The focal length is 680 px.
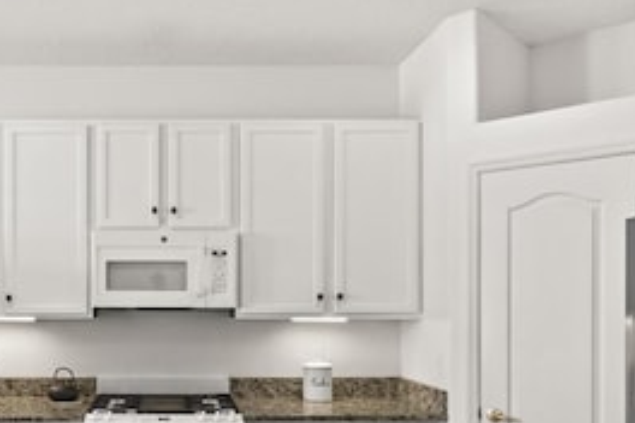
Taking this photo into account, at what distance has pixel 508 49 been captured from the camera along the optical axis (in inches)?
145

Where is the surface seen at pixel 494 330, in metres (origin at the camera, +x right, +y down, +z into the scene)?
(0.76, 0.55, 3.21)

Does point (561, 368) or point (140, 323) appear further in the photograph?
point (140, 323)

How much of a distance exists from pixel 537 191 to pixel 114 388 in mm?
2318

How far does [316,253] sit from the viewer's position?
3.58 metres

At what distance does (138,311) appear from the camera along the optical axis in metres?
3.64

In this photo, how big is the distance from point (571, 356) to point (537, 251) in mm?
465

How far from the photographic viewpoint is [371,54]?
12.8 ft

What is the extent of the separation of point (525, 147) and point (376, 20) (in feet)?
3.01

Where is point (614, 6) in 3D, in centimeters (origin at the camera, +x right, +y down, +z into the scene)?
(125, -87, 350)

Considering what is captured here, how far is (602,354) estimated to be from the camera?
2.97 metres

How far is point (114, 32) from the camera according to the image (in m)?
3.36

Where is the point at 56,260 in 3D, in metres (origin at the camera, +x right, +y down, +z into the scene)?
(-1.35, 0.25, 3.31)

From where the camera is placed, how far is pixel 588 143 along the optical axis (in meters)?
3.11

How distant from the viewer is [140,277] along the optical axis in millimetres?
3387

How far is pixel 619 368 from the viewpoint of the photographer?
2938 mm

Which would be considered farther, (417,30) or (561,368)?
(417,30)

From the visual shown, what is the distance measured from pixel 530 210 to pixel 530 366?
2.21ft

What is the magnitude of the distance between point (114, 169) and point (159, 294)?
2.26ft

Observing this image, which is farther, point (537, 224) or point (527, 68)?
point (527, 68)

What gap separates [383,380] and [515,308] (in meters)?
0.98
